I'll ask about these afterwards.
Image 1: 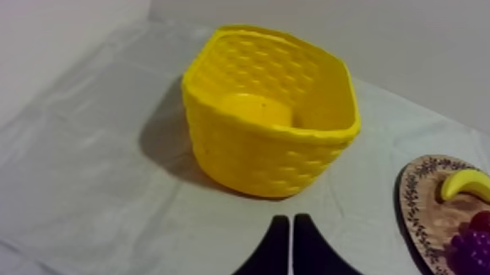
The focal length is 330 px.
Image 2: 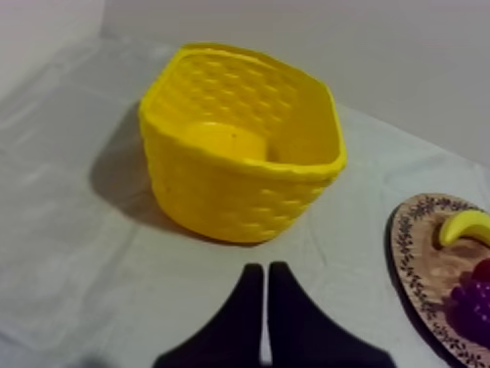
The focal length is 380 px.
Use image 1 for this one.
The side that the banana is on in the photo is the right.
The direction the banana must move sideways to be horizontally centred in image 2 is left.
